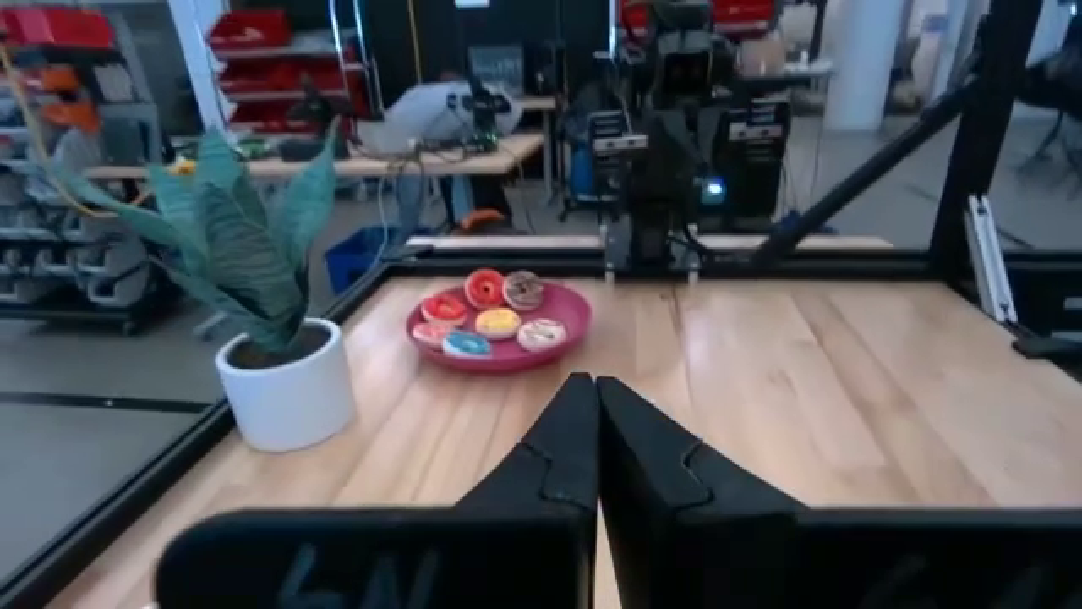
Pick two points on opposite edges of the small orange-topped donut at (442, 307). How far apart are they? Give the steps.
True size ≈ 4.8 cm
Opposite edges: (421, 310), (465, 310)
Apparent size = 465 - 421 = 44 px
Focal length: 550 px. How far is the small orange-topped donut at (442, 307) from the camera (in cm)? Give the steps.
Distance from the camera = focal length * true size / apparent size = 550 * 4.8 / 44 = 60.0 cm
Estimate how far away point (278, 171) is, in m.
2.006
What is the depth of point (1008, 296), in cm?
58.0
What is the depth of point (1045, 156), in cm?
419.4
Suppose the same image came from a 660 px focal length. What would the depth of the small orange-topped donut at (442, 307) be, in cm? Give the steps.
Distance from the camera = focal length * true size / apparent size = 660 * 4.8 / 44 = 72.0 cm
